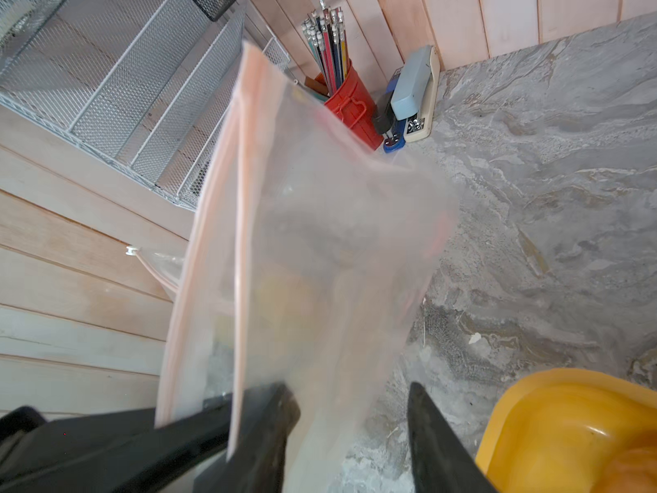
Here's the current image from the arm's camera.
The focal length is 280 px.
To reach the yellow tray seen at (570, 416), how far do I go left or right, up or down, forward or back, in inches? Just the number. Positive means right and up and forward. (6.2, -4.1, 2.5)
